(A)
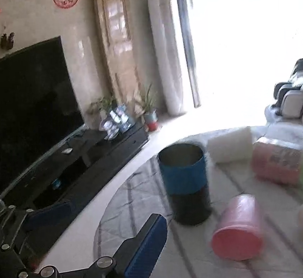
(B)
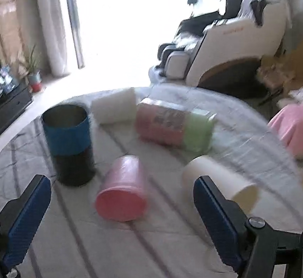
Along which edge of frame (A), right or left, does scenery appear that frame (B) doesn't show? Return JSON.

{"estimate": "left"}

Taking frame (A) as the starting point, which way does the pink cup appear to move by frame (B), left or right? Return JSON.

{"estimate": "left"}

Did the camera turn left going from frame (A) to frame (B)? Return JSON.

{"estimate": "no"}

